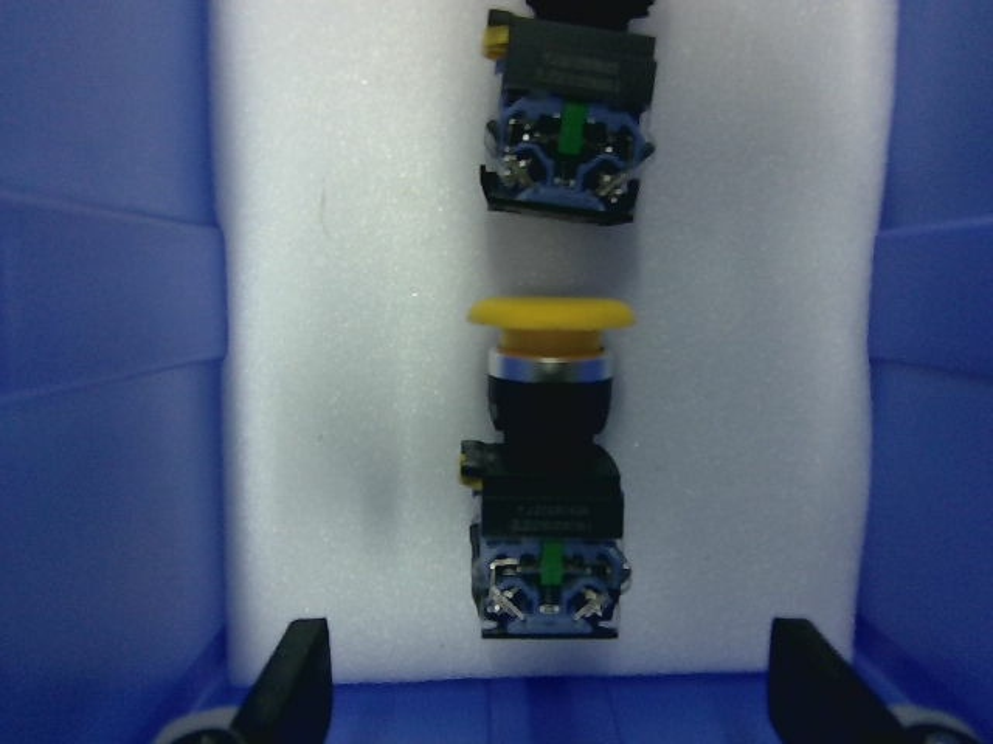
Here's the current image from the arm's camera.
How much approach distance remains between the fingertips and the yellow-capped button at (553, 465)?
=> ~0.8 centimeters
